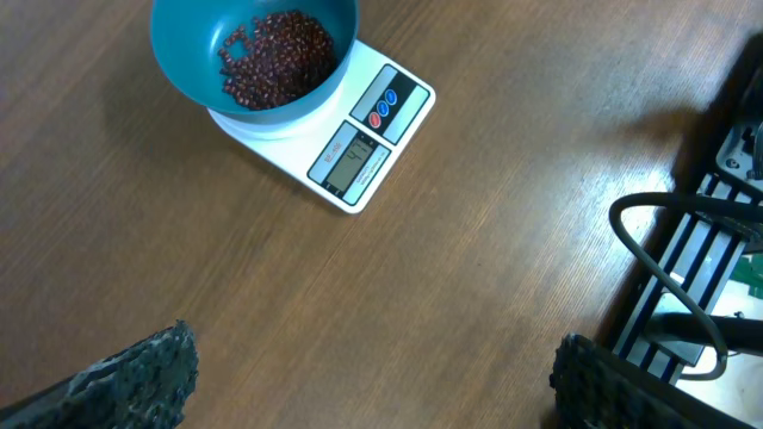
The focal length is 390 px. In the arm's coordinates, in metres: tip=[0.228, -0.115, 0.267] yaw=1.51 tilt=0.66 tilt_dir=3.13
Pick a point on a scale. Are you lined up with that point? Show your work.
Scale: at (337, 148)
Spot straight below the gripper: (391, 309)
Gap right in the image: about -0.051 m
Gap up in the image: about 0.152 m
Image right, in the arm's axes = (cos(yaw), sin(yaw)) = (cos(1.51), sin(1.51)) = (0.061, 0.998)
Image up, in the arm's axes = (-sin(yaw), cos(yaw)) = (-0.998, 0.061)
Move = gap right * image right + gap up * image up = -0.051 * (0.061, 0.998) + 0.152 * (-0.998, 0.061) = (-0.155, -0.042) m
Target = tip + move = (0.228, -0.115) + (-0.155, -0.042) = (0.073, -0.157) m
Length of the move = sqrt((-0.155)^2 + (-0.042)^2) = 0.161 m
Lined up (within 0.02 m)? 0.161 >= 0.02, so no
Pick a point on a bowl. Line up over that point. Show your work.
Bowl: at (192, 23)
Spot straight below the gripper: (391, 309)
Gap right in the image: about -0.179 m
Gap up in the image: about 0.251 m
Image right, in the arm's axes = (cos(yaw), sin(yaw)) = (cos(1.51), sin(1.51)) = (0.061, 0.998)
Image up, in the arm's axes = (-sin(yaw), cos(yaw)) = (-0.998, 0.061)
Move = gap right * image right + gap up * image up = -0.179 * (0.061, 0.998) + 0.251 * (-0.998, 0.061) = (-0.261, -0.163) m
Target = tip + move = (0.228, -0.115) + (-0.261, -0.163) = (-0.033, -0.278) m
Length of the move = sqrt((-0.261)^2 + (-0.163)^2) = 0.308 m
Lined up before moving (within 0.02 m)? 0.308 >= 0.02, so no
